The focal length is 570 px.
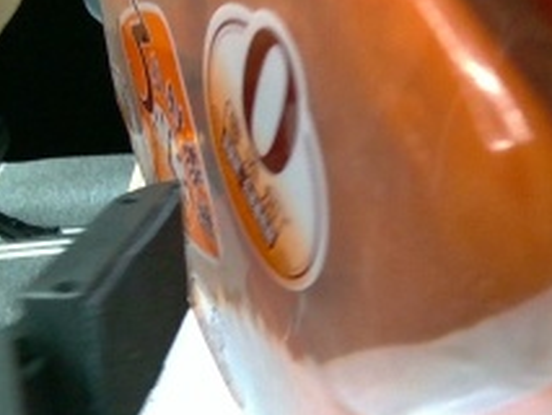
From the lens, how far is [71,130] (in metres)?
1.568

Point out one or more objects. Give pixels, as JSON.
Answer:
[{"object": "foil", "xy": [511, 123]}]

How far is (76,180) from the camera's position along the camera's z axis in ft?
5.224

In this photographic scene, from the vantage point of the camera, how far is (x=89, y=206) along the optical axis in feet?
4.919

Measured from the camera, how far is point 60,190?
5.126 feet
